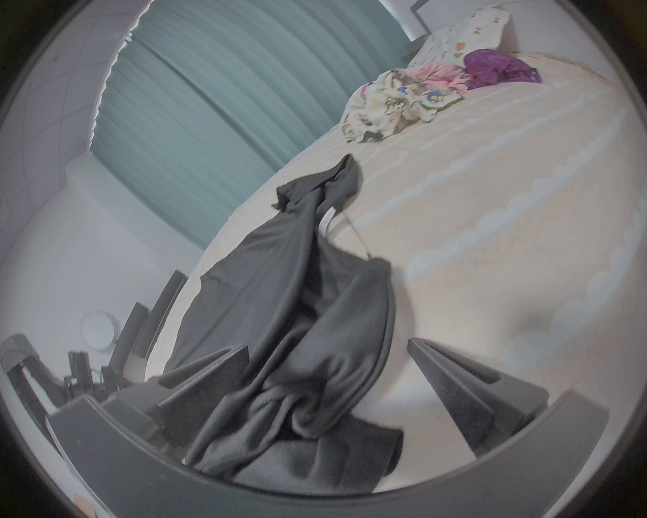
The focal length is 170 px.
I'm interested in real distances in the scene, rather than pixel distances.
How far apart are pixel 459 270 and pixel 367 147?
0.310m

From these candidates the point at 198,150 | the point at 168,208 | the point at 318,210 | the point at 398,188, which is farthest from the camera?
the point at 168,208

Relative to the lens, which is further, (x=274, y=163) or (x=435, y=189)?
(x=274, y=163)

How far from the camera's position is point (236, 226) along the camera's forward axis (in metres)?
0.731

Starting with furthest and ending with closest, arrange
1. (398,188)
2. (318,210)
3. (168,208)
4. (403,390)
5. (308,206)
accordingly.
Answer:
(168,208)
(308,206)
(318,210)
(398,188)
(403,390)

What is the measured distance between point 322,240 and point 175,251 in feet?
8.767

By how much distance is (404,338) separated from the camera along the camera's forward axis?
0.088m

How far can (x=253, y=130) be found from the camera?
1.240 m

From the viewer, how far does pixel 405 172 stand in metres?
0.177

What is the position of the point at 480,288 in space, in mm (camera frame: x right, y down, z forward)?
(85, 16, 74)

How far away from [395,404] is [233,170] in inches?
76.74

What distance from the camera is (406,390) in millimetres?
70

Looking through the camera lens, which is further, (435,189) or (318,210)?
(318,210)

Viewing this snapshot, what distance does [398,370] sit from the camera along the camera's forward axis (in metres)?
0.079

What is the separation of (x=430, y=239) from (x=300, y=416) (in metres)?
0.143

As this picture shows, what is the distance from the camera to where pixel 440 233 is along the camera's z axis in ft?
0.361

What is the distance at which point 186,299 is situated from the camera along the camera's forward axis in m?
0.588

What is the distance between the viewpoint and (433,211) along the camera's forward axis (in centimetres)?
12.3

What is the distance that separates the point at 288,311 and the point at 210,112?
6.176ft

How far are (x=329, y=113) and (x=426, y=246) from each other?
1.573 meters

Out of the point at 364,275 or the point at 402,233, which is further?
the point at 402,233

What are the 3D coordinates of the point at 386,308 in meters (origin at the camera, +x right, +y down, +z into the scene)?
(0.037, 0.029, 0.098)

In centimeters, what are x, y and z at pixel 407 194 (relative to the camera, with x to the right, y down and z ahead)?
(8.3, -6.4, 15.5)
